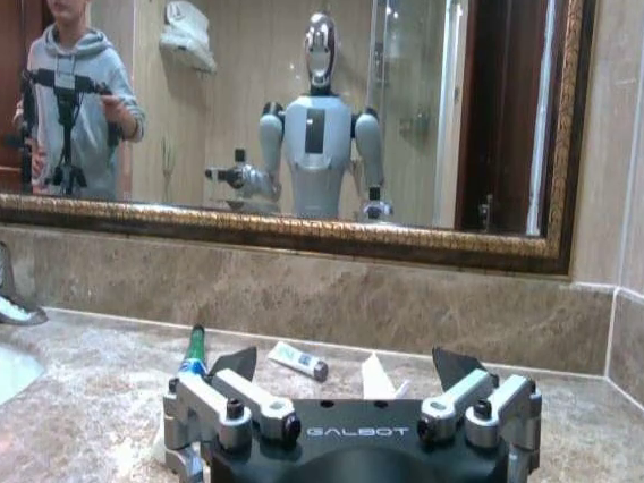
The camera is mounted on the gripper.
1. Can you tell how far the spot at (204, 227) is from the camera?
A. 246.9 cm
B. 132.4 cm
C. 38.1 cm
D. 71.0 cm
D.
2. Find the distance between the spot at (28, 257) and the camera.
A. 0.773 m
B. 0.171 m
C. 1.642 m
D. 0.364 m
A.
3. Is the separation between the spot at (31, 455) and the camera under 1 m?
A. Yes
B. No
A.
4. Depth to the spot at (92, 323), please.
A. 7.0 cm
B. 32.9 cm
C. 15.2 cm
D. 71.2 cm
D.
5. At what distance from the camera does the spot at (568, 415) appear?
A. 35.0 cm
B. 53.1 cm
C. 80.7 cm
B.
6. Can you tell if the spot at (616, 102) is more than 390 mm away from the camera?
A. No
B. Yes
B.
